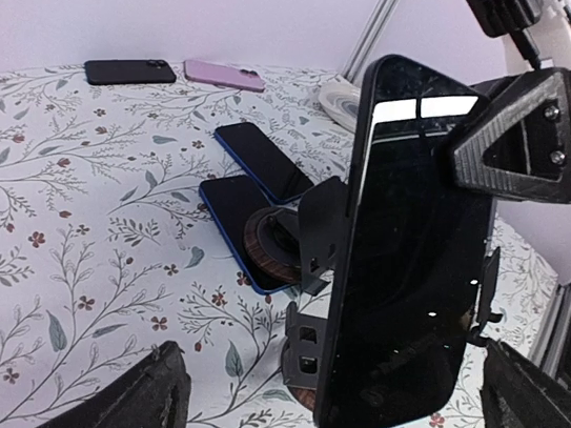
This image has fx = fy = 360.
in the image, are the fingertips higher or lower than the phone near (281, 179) Lower.
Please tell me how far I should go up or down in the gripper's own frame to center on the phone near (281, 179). Down: 9.7 cm.
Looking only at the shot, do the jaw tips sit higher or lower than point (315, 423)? Higher.
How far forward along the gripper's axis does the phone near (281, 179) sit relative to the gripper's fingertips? 33.8 cm.
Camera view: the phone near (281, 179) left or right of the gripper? Left.
